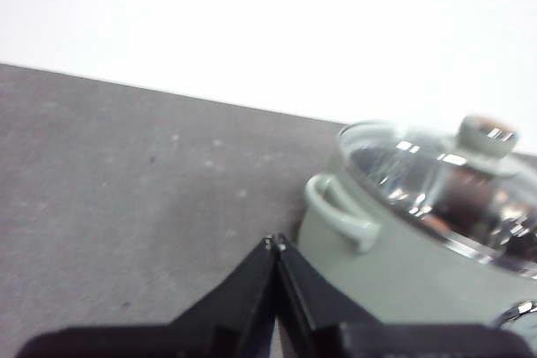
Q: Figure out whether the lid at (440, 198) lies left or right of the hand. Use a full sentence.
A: To reach the lid at (440, 198), the hand has to go right.
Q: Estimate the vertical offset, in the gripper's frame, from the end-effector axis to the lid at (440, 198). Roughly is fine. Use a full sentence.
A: In the gripper's own frame, the vertical correction needed to align with the lid at (440, 198) is 10 centimeters down.
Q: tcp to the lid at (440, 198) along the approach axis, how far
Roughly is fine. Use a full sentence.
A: In the gripper's forward direction, the gap from the tips to the lid at (440, 198) measures 25 centimeters.
